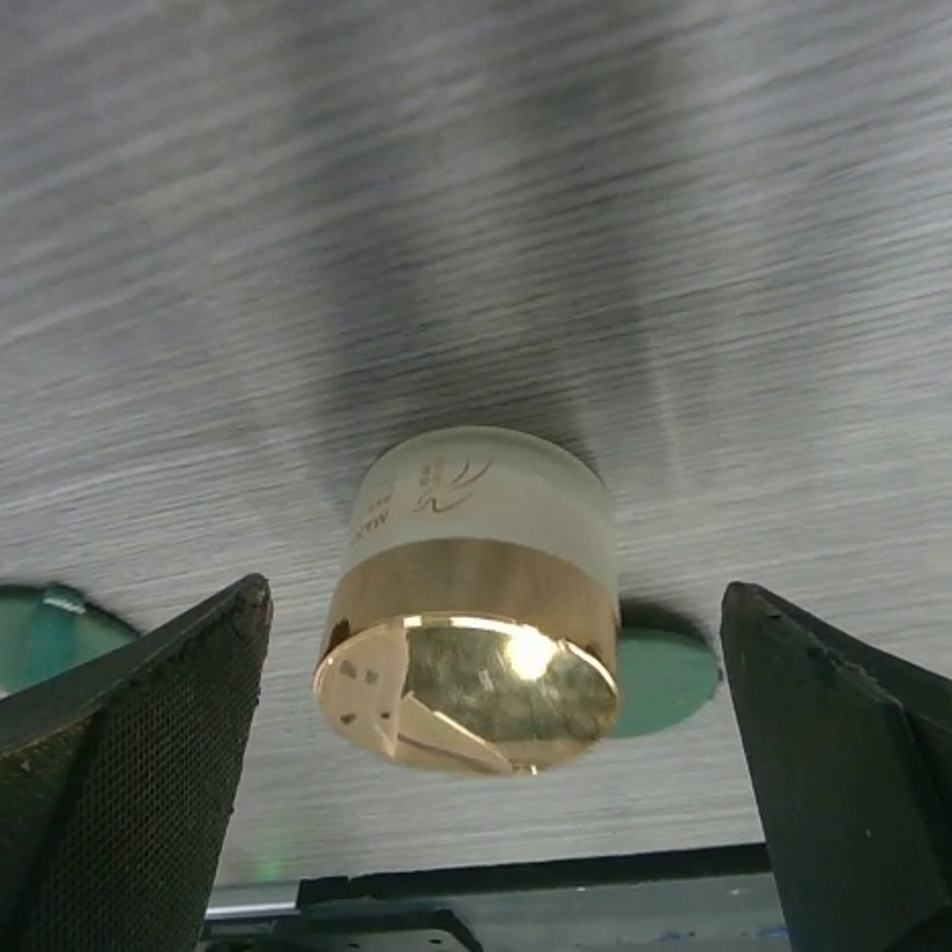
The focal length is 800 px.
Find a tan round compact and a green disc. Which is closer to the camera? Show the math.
Tan round compact: at (467, 657), depth ≈ 13.4 cm
Green disc: at (667, 667), depth ≈ 19.9 cm
Compare the depths: 13.4 < 19.9
Closer: tan round compact
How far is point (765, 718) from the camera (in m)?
0.125
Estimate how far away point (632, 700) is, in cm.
20.9
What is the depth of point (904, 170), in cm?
12.0
